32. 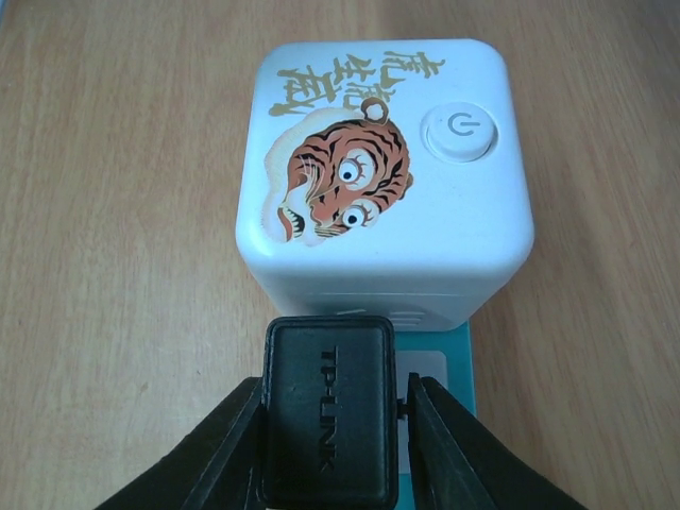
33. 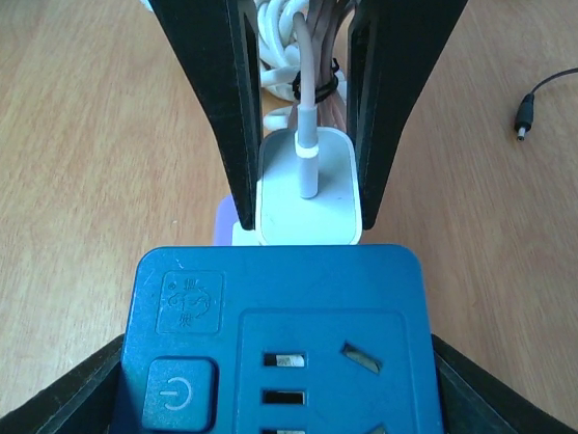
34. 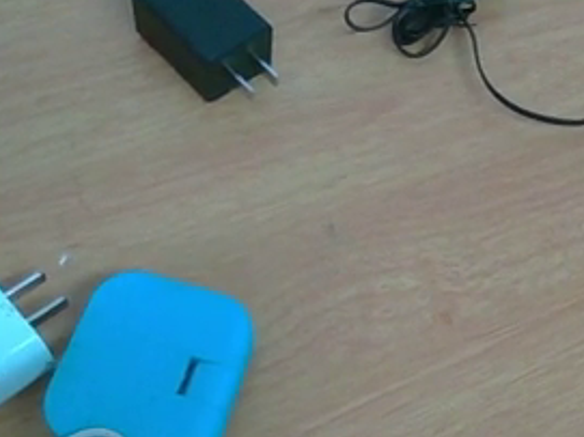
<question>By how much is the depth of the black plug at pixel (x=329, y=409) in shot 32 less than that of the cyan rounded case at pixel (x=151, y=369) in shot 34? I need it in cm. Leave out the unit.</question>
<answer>20.7</answer>
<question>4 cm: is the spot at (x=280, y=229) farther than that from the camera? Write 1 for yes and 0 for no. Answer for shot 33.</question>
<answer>1</answer>
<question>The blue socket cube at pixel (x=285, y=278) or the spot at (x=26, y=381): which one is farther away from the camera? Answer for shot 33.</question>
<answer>spot at (x=26, y=381)</answer>
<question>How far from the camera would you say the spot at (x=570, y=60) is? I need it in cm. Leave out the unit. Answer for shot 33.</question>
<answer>25.3</answer>
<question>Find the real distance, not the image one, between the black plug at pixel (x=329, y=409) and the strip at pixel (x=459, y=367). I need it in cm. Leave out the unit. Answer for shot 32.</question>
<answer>5.5</answer>
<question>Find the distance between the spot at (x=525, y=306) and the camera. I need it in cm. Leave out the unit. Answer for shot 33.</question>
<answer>17.5</answer>
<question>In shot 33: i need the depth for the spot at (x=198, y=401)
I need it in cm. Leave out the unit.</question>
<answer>7.1</answer>
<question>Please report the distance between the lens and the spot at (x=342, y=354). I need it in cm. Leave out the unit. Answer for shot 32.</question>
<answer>8.2</answer>
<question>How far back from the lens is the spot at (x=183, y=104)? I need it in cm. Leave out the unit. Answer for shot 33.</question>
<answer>23.5</answer>
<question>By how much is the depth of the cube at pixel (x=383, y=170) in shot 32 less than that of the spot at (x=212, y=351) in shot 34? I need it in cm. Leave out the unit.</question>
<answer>21.0</answer>
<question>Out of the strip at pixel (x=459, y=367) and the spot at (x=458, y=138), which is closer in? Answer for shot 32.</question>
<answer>spot at (x=458, y=138)</answer>
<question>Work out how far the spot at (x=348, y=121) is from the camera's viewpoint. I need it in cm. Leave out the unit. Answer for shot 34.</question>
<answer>36.6</answer>
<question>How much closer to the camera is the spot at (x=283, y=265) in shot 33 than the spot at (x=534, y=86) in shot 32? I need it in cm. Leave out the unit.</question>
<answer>10.7</answer>
